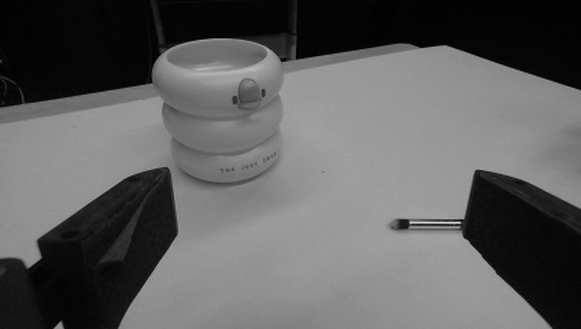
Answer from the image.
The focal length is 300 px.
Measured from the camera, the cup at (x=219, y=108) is 210 mm away.
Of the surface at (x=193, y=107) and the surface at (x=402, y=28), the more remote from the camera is the surface at (x=402, y=28).
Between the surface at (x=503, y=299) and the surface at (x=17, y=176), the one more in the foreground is the surface at (x=503, y=299).
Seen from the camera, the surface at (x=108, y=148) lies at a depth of 297 mm.
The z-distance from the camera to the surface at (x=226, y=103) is 208 mm.
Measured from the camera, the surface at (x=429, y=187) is 270 mm away.
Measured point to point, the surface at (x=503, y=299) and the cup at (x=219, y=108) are 225 mm apart.
